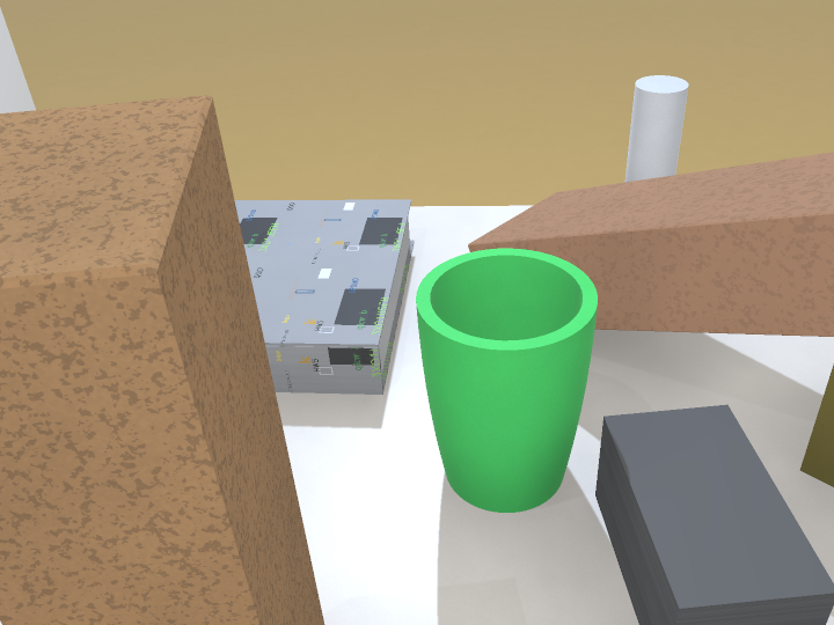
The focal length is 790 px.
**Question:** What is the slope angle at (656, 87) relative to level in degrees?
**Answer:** About 1 degree.

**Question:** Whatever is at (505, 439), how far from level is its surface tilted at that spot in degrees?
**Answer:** About 85 degrees.

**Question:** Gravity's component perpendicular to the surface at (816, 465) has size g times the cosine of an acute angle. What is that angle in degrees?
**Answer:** About 90 degrees.

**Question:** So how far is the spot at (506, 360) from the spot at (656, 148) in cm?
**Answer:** About 21.5 cm.

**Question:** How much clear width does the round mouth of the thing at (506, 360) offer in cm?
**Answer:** About 4.6 cm.

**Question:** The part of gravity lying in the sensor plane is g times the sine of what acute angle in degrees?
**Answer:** About 55 degrees.

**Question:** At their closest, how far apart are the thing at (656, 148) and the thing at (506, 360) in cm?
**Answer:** About 16.1 cm.

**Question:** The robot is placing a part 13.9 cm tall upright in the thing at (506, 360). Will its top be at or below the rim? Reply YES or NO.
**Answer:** NO.

